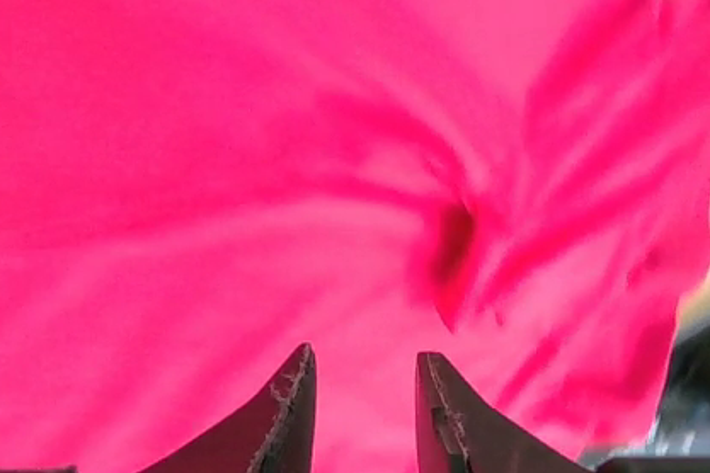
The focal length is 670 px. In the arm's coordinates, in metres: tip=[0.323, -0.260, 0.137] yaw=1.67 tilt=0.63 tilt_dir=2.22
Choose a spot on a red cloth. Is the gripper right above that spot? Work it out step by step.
Red cloth: pixel (166, 136)
Where the gripper would land: (190, 172)
Error right in the image: about -0.007 m
Error up in the image: about 0.014 m
Image right, in the arm's axes = (cos(yaw), sin(yaw)) = (cos(1.67), sin(1.67)) = (-0.099, 0.995)
Image up, in the arm's axes = (-sin(yaw), cos(yaw)) = (-0.995, -0.099)
Move = error right * image right + error up * image up = -0.007 * (-0.099, 0.995) + 0.014 * (-0.995, -0.099) = (-0.013, -0.008) m
New position = tip + move = (0.323, -0.260) + (-0.013, -0.008) = (0.310, -0.268) m
Distance to move = sqrt((-0.013)^2 + (-0.008)^2) = 0.015 m
Lined up (within 0.02 m)? 0.015 < 0.02, so yes
